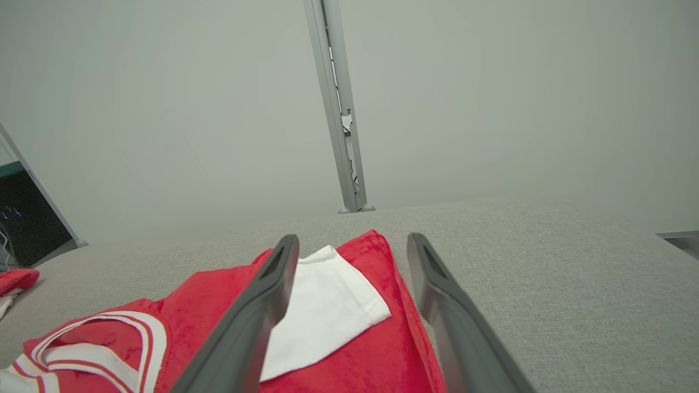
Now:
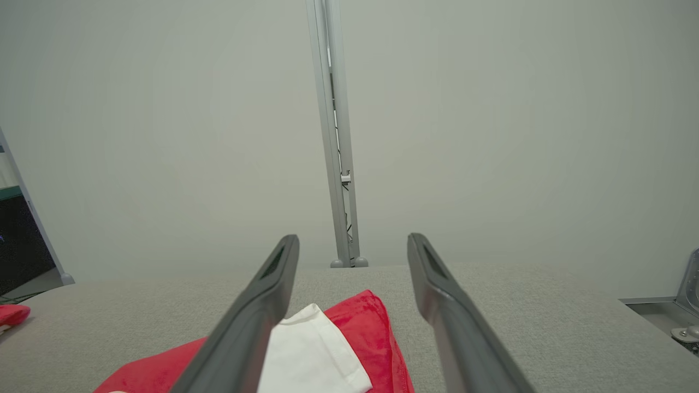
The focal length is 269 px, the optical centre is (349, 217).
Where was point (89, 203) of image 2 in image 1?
[87, 167]
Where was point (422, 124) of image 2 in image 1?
[430, 48]
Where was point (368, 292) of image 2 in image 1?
[372, 232]
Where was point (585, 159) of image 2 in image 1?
[615, 80]
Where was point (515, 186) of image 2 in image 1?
[535, 116]
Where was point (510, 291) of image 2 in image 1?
[528, 224]
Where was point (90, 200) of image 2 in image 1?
[87, 163]
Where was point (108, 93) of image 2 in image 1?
[83, 44]
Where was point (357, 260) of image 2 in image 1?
[364, 207]
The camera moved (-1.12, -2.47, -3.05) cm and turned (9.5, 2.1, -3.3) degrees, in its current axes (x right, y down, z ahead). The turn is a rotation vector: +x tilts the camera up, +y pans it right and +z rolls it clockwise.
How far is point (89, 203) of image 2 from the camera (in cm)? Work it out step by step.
Match in image 1: (87, 167)
Lens distortion: too large to triangulate
Estimated depth ≈ 78.0 cm
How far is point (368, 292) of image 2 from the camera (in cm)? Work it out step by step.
Match in image 1: (372, 232)
Lens distortion: small
Without the rotation = (372, 232) rotated by (-9.5, -2.1, 3.3) degrees = (360, 279)
Parallax in y = 279 − 292 = -13 px
Pixels from centre = 279 − 217 = 62 px
Depth = (focal length × move down − pixels from centre × move ahead) / parallax = (269 × (-2.47) − 62 × (-3.05)) / (-13) = (-664.43 − (-189.1)) / (-13) = -475.33 / (-13) = 36.6 cm
